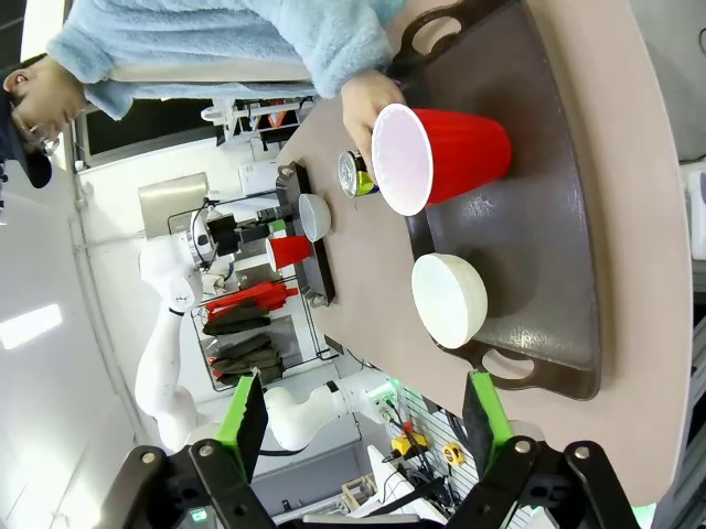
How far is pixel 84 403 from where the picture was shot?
9.309 feet

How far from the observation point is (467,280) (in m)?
0.412

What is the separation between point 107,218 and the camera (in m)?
3.865

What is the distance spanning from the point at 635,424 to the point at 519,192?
0.250 m

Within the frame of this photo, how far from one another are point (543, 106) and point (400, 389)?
99.3cm

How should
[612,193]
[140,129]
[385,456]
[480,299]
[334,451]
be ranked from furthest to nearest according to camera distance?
[334,451] > [140,129] > [385,456] > [480,299] > [612,193]

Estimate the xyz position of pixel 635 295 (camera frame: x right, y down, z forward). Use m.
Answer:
(0.227, 0.019, 0.265)

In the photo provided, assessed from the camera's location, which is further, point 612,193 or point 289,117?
point 289,117

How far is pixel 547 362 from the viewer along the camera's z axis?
378mm

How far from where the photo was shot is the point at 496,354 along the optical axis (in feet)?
1.490

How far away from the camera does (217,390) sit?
435.3 centimetres

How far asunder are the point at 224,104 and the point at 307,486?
4.775m

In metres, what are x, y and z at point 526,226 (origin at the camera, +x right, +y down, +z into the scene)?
(0.168, -0.045, 0.363)

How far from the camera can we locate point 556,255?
13.23 inches

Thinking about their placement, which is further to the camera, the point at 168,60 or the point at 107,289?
the point at 107,289

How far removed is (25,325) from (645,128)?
3.403 metres

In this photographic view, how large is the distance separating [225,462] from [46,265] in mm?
3838

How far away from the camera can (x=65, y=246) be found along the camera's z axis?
3287mm

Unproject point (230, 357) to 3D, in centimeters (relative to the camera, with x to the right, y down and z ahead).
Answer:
(-142.4, 97.6, 437.6)

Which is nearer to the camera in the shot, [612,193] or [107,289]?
[612,193]

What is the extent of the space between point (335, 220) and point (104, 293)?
406.7 centimetres

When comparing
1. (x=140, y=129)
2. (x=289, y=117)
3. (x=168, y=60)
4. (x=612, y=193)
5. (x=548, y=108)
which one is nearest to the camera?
(x=612, y=193)

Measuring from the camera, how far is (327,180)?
2.844 feet
